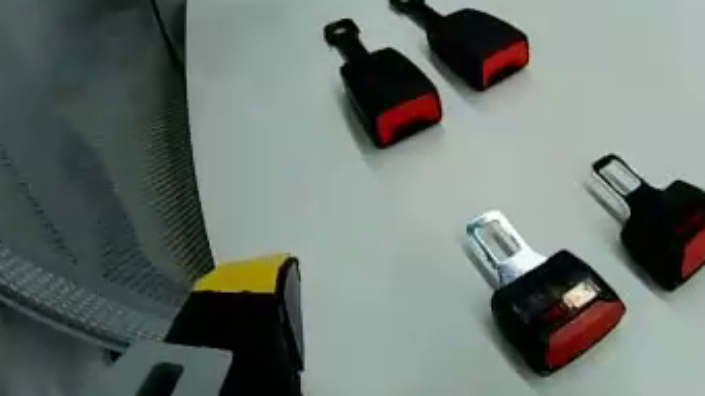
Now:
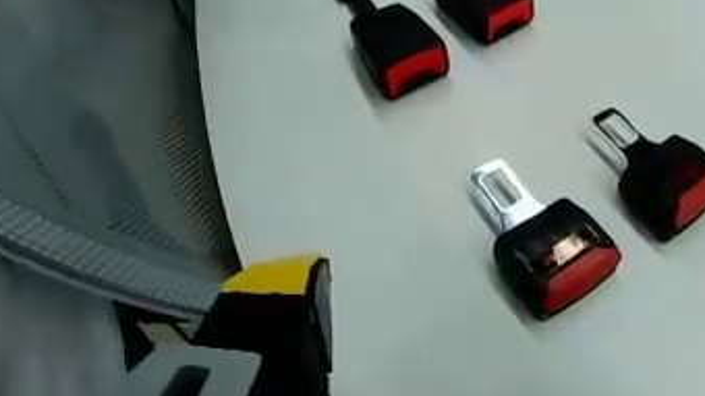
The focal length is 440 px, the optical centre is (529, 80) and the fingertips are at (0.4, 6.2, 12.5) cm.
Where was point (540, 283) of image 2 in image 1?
[541, 339]
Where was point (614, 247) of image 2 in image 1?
[617, 300]
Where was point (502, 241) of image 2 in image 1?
[500, 295]
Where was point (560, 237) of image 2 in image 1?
[561, 290]
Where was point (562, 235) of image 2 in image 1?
[563, 288]
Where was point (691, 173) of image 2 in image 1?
[697, 219]
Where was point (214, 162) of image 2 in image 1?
[201, 205]
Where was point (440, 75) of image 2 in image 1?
[433, 123]
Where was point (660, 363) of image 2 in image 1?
out of view
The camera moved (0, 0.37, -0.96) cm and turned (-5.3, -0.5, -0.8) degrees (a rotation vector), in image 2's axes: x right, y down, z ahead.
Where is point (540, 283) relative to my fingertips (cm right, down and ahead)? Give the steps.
Same point in image 1: (541, 339)
Lens distortion: too large to triangulate
Estimated depth ≈ 19.1 cm
Right of the camera ≈ 0.5 cm
Down from the camera ≈ 9.6 cm
Offset = (right, down, depth) - fingertips = (0.5, 9.6, 19.1) - (0.4, 6.2, 12.5) = (0.1, 3.4, 6.6) cm
Between the fingers? no
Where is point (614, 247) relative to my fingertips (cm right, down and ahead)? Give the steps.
Same point in image 1: (617, 300)
Lens distortion: too large to triangulate
Estimated depth ≈ 21.0 cm
Right of the camera ≈ 4.4 cm
Down from the camera ≈ 8.6 cm
Offset = (right, down, depth) - fingertips = (4.4, 8.6, 21.0) - (0.4, 6.2, 12.5) = (4.0, 2.4, 8.5) cm
Between the fingers? no
